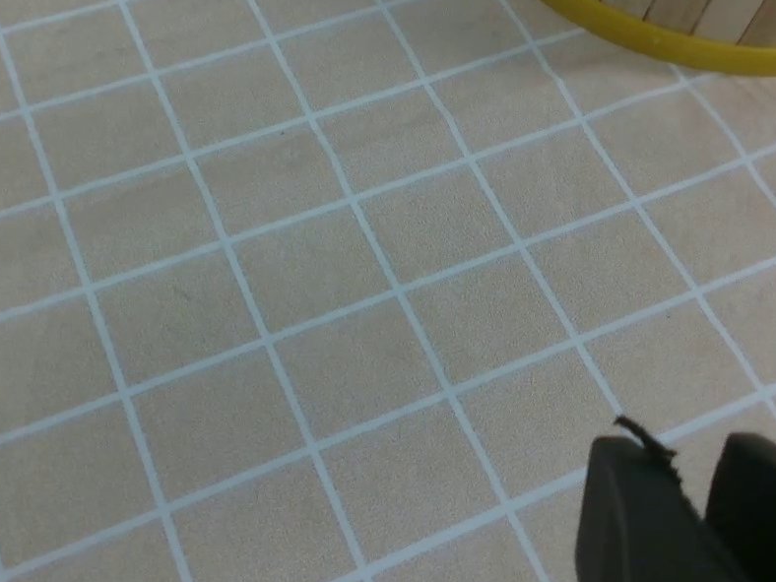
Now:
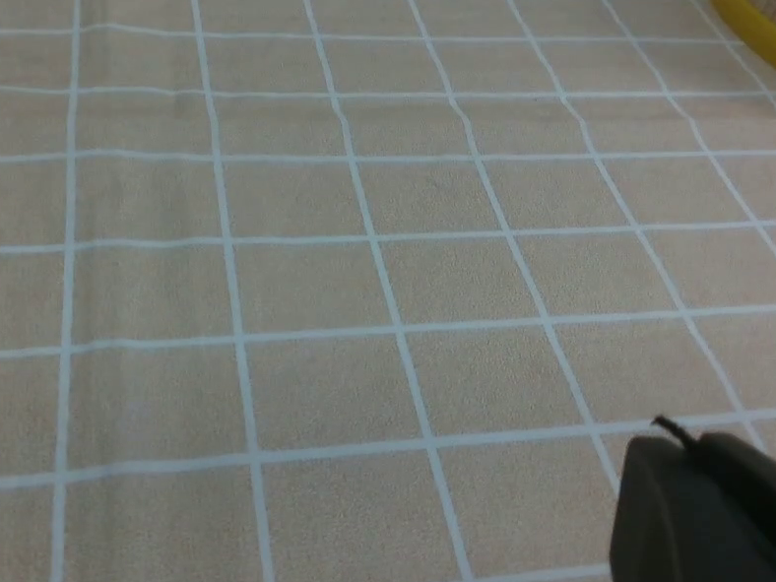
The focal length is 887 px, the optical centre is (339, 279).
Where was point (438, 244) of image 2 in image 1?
[192, 383]
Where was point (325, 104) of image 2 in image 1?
[49, 216]
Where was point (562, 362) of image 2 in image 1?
[329, 501]
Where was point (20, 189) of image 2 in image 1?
out of view
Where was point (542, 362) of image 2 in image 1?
[308, 508]
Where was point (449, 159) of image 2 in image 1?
[194, 255]
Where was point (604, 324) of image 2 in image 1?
[368, 436]
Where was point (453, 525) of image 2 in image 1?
out of view
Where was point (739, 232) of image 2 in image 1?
[502, 263]
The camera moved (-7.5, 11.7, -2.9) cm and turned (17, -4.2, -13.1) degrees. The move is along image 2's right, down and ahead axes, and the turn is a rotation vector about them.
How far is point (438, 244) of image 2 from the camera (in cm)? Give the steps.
Same point in image 1: (192, 383)
Lens distortion: small
Corrected for the turn = (192, 383) rotated by (-17, 4.2, 13.1) degrees = (197, 630)
Parallax in y = 630 - 244 = 386 px
Pixels from centre = 630 - 279 = 351 px
Depth = (focal length × move down - pixels from centre × move ahead) / parallax = (887 × 11.7 - 351 × (-2.9)) / 386 = (10377.9 - (-1017.9)) / 386 = 11395.8 / 386 = 29.5 cm
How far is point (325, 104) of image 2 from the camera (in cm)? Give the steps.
Same point in image 1: (49, 216)
Lens distortion: small
Corrected for the turn = (49, 216) rotated by (-17, 4.2, 13.1) degrees = (108, 422)
Parallax in y = 422 - 104 = 318 px
Pixels from centre = 422 - 279 = 143 px
Depth = (focal length × move down - pixels from centre × move ahead) / parallax = (887 × 11.7 - 143 × (-2.9)) / 318 = (10377.9 - (-414.7)) / 318 = 10792.6 / 318 = 33.9 cm
